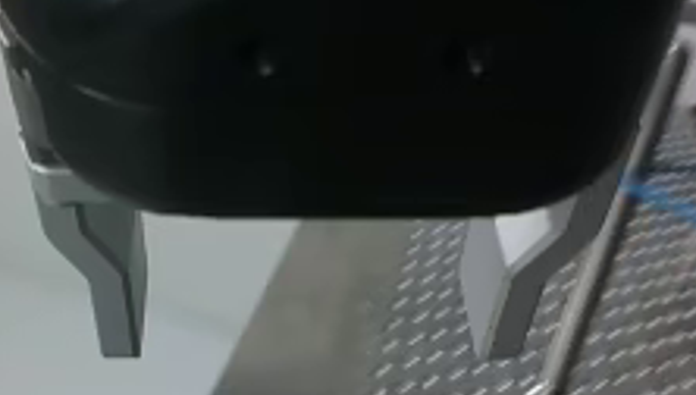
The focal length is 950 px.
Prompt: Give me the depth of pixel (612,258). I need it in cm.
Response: 37 centimetres

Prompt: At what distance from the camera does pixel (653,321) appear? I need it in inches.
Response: 19 inches

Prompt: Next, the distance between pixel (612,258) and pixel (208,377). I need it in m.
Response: 1.14 metres

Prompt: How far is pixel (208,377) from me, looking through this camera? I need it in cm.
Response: 144 centimetres

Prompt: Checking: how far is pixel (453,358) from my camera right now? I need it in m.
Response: 0.42 metres

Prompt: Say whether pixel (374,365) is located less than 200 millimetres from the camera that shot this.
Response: No

